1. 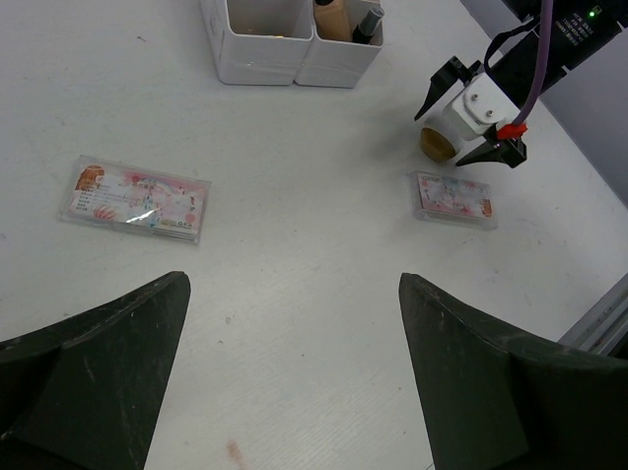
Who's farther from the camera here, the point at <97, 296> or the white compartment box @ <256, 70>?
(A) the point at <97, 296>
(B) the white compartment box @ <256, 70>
(B)
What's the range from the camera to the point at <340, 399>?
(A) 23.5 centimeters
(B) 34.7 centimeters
(B)
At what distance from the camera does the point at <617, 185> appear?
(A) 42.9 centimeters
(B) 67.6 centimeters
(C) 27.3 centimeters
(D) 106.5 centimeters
(B)
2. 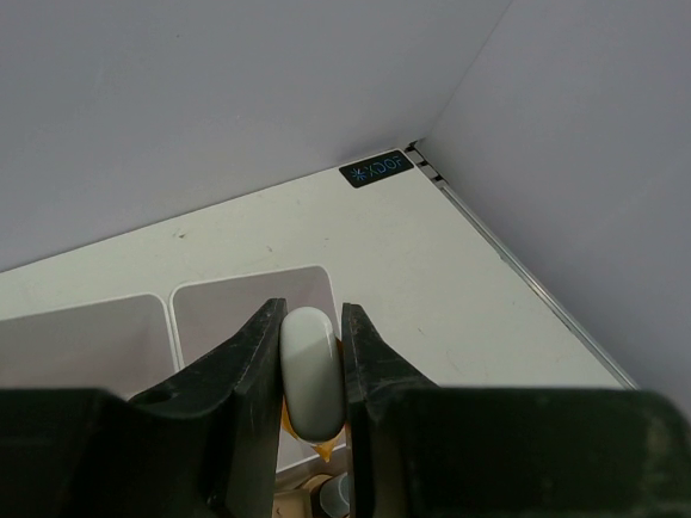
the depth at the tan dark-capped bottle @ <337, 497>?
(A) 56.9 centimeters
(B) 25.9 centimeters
(B)
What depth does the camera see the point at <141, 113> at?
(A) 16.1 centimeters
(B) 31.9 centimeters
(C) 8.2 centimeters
(B)
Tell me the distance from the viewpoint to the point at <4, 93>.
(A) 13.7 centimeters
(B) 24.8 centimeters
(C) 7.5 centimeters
(B)
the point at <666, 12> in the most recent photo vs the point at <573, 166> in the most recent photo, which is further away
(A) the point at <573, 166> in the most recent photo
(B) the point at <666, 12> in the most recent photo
(A)
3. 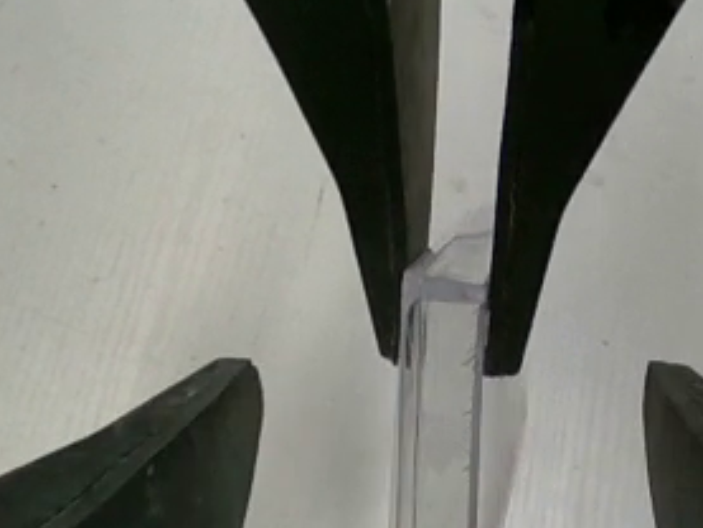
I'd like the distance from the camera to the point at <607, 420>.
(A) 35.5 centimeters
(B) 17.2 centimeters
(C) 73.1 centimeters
(A)
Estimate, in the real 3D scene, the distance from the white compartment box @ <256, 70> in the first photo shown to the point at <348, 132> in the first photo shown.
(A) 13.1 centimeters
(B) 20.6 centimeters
(A)
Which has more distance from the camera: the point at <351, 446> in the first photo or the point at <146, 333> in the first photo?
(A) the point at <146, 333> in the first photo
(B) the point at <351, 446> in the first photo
(B)
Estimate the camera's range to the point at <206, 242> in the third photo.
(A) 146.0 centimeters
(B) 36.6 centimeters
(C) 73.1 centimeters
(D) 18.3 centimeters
(B)
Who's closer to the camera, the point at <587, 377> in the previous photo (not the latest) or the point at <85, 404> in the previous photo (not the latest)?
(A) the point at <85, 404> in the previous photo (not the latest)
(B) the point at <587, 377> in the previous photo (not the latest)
(A)
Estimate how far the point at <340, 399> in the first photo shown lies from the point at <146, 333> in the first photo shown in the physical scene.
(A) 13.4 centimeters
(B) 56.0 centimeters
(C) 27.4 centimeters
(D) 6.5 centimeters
(C)
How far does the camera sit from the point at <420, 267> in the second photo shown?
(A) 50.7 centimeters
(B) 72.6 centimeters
(A)
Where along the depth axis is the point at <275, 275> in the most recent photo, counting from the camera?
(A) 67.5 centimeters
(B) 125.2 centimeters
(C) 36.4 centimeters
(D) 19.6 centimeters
(C)
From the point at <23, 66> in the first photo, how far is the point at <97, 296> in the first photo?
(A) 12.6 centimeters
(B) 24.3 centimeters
(B)
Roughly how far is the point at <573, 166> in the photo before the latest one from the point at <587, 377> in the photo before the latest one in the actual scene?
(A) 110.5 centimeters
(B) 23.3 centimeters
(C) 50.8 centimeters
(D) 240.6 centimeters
(B)
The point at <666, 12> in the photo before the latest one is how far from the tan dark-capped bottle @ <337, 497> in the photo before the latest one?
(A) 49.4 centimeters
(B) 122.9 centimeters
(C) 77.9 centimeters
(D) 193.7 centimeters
(A)
